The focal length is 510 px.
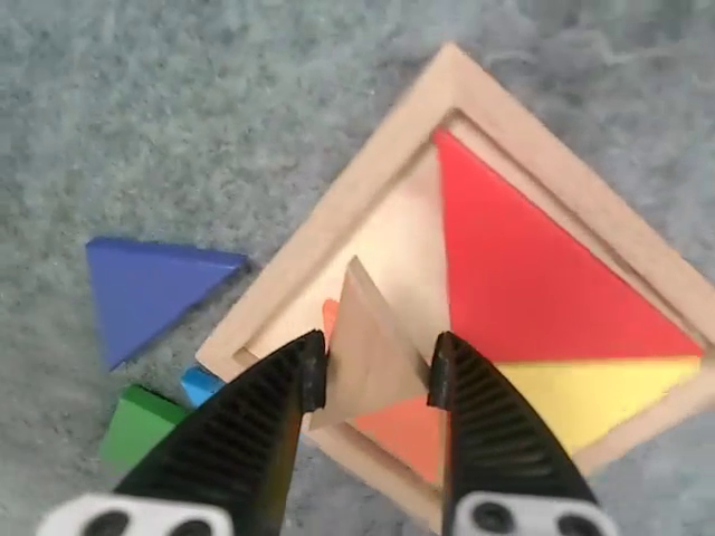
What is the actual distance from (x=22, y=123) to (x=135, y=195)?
0.035m

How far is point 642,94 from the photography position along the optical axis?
130 mm

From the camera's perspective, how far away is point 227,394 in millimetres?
102

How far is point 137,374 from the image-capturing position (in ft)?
0.605

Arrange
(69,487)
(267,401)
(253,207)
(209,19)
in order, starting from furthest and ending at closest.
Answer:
(69,487) → (253,207) → (209,19) → (267,401)

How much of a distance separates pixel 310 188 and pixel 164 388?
0.097m

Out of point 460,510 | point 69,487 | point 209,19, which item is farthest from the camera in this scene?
point 69,487

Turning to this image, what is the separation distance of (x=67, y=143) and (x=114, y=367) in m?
0.078

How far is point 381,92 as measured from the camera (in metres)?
0.134

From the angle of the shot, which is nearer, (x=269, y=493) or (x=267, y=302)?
(x=269, y=493)

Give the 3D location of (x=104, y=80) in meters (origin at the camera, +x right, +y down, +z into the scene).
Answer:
(-0.067, -0.049, 0.137)

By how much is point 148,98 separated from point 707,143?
15.1 cm

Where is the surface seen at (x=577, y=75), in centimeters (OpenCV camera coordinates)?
(5.7, -4.7, 12.9)

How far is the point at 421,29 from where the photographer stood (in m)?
0.127

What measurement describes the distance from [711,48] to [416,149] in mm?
76

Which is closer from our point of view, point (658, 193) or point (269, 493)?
point (269, 493)

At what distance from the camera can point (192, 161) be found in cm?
14.6

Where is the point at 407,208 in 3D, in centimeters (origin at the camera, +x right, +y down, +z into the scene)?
(1.6, -1.6, 14.9)

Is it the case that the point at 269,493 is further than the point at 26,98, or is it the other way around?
the point at 26,98

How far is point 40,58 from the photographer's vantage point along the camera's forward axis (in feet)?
0.443

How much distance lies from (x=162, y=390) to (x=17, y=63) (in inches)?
4.53

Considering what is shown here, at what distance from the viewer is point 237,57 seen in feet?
0.435

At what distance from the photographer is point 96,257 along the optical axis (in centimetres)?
15.3
